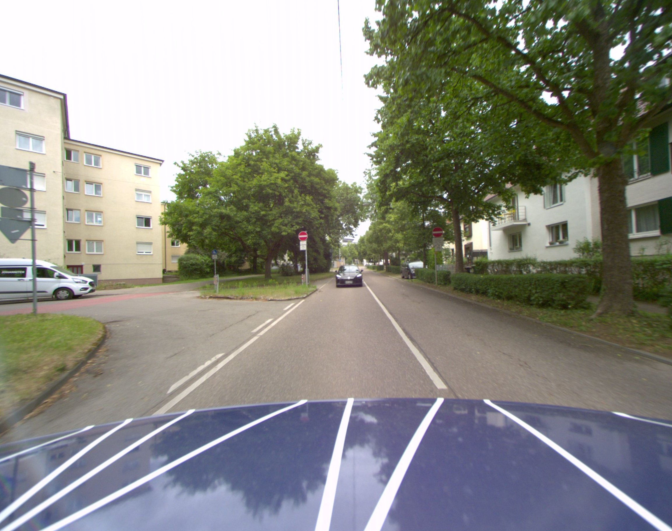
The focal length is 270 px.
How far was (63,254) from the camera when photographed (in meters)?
22.4

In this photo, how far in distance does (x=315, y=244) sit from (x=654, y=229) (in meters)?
29.3

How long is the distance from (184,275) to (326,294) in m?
25.6

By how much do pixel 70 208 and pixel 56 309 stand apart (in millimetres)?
20680

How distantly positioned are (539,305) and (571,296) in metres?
1.06

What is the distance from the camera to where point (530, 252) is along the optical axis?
56.0ft

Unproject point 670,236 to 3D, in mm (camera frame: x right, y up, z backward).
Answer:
(12590, 1082, -9180)

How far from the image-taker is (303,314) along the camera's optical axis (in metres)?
9.05

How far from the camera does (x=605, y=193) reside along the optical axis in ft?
16.5

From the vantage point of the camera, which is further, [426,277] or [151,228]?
[151,228]

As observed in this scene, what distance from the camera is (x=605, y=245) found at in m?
5.07

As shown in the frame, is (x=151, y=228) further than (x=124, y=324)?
Yes

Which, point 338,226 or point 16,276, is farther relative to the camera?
point 338,226

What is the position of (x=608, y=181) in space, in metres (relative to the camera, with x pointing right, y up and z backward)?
(5.45, 1.67, -4.96)

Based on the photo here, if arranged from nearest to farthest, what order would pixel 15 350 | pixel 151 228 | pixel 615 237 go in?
pixel 615 237, pixel 15 350, pixel 151 228

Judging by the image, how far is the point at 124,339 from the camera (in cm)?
694

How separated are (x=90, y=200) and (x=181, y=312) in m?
26.1

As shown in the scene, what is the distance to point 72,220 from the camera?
28.9 meters

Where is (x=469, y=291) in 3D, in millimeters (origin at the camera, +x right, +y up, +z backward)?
(5580, -1077, -10704)

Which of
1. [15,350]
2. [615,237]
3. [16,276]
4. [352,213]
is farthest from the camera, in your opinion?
[352,213]

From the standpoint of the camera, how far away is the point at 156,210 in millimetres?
31269

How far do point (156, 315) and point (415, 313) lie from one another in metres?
9.38

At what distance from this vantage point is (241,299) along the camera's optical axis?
13089 mm
